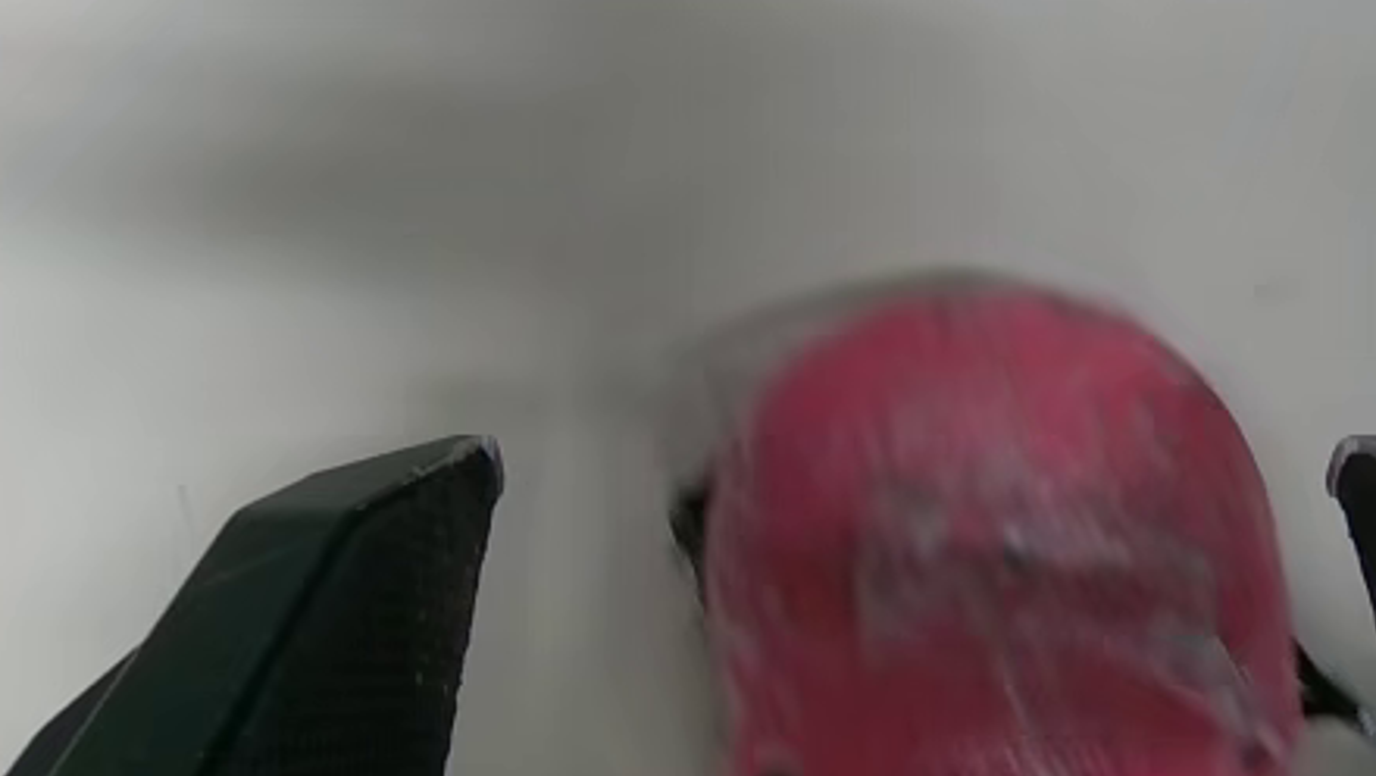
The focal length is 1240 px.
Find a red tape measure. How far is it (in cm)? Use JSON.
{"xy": [992, 577], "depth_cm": 10.0}
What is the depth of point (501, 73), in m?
0.135
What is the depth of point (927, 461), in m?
0.105
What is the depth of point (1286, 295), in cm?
14.3
